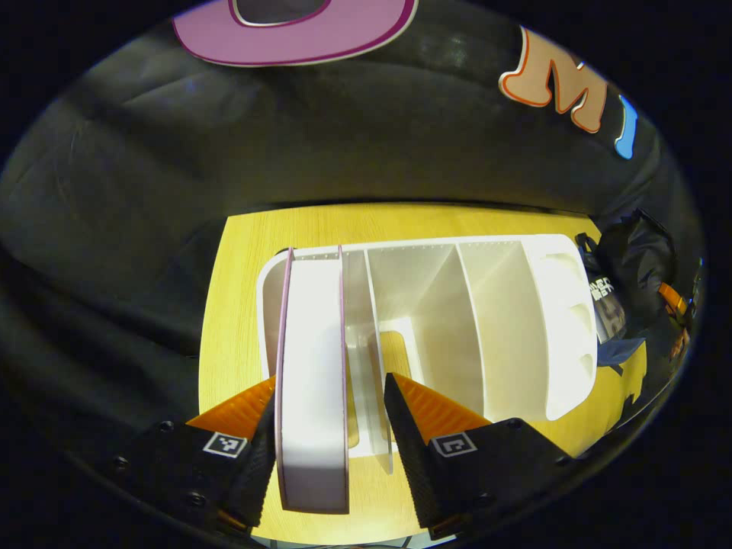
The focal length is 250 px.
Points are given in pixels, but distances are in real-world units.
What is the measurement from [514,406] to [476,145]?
0.405 meters

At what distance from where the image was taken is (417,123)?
10.10 inches

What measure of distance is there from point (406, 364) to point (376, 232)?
0.865ft

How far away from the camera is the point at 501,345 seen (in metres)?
0.257

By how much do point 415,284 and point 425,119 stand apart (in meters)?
0.240

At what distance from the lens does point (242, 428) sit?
0.071m

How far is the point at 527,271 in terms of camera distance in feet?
0.686

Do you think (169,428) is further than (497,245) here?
No

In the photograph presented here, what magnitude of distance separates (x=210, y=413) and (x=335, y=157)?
352 millimetres

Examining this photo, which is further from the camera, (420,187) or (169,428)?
(420,187)

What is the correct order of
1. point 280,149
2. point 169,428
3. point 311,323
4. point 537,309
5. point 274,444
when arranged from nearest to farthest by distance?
point 169,428
point 274,444
point 311,323
point 537,309
point 280,149

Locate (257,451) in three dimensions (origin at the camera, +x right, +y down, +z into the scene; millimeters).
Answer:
(-39, 76, 62)

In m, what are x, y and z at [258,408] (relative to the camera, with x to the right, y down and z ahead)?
(-0.048, 0.071, 0.090)

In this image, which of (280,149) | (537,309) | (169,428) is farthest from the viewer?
(280,149)

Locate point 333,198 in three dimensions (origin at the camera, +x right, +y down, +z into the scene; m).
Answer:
(-0.055, -0.153, 0.410)

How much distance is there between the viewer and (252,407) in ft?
0.292

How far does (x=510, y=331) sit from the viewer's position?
243mm

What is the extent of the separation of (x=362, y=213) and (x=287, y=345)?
0.392 m

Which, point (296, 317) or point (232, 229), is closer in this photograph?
point (296, 317)

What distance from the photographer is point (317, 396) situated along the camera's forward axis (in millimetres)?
99

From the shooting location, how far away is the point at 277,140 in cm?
26.0

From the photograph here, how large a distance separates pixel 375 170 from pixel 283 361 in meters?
0.339

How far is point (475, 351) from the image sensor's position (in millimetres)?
182
